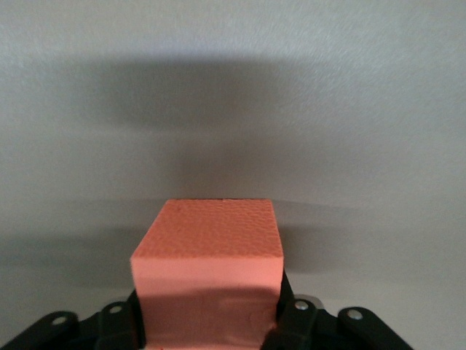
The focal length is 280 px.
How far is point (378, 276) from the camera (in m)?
0.168
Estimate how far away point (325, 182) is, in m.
0.150
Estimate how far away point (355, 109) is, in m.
0.137
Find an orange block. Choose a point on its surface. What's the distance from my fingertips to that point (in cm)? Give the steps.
Where the fingertips would meet: pixel (216, 278), depth ≈ 16.4 cm
Orange block: pixel (207, 260), depth ≈ 11.1 cm
Ahead = object depth − fingertip depth = 11.1 − 16.4 = -5.3 cm
Right of the fingertips ≈ 0.0 cm
Down from the fingertips ≈ -2.6 cm
Total distance = √(ahead² + right² + down²) = √((-5.3)² + 0.0² + (-2.6)²) = 5.9 cm
